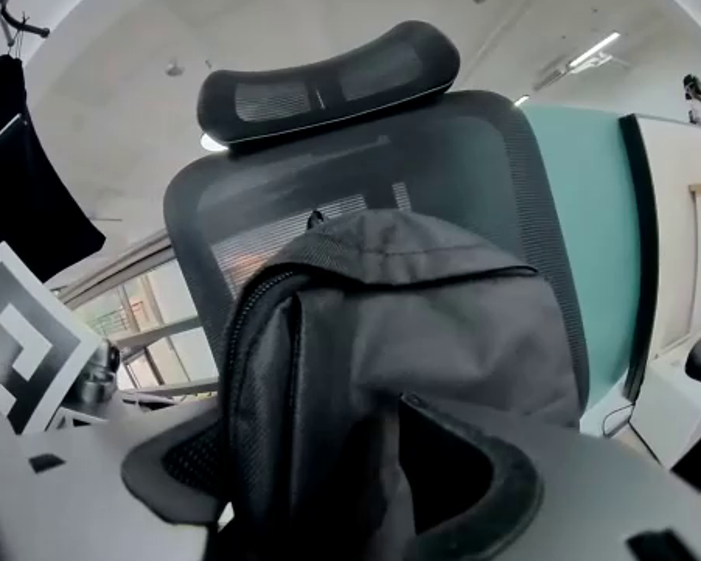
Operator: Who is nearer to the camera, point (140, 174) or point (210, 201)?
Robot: point (210, 201)
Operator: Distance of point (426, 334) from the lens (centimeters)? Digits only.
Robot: 11.3
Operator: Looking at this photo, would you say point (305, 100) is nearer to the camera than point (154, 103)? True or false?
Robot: true
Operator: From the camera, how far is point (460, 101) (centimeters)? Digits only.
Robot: 27.1
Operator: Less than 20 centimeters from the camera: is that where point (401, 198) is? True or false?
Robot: false
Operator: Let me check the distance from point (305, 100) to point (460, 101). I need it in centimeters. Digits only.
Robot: 21.4
